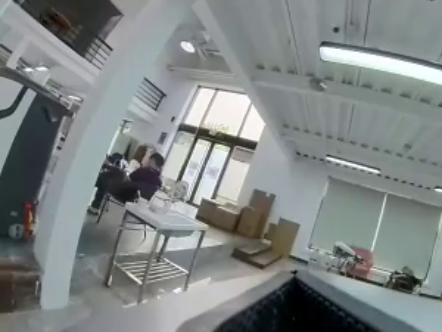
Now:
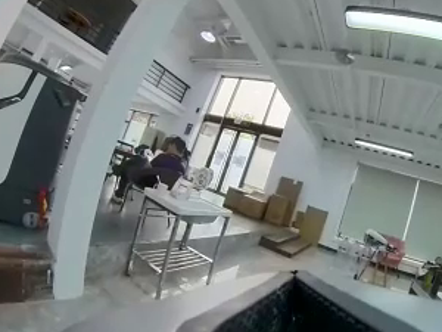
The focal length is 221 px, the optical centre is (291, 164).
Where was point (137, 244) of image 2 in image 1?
[117, 256]
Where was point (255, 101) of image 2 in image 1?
[230, 112]
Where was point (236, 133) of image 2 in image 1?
[210, 144]
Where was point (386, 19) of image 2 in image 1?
[357, 56]
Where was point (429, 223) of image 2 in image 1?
[395, 235]
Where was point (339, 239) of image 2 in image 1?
[310, 251]
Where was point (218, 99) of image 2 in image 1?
[194, 109]
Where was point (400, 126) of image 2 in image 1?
[368, 144]
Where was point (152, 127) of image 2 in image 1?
[125, 134]
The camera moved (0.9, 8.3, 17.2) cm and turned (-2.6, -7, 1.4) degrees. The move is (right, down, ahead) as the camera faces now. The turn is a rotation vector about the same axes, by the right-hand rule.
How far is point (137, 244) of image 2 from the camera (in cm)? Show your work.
Same point in image 1: (117, 256)
Lens distortion: too large to triangulate
Estimated depth ≈ 161.5 cm
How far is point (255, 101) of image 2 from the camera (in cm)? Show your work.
Same point in image 1: (230, 112)
Lens distortion: small
Without the rotation = (230, 112) rotated by (2.6, 7, -1.4) degrees = (256, 104)
Shift in y = 104 - 101 = 3 px, too small to triangulate
Estimated depth ≈ 532.9 cm
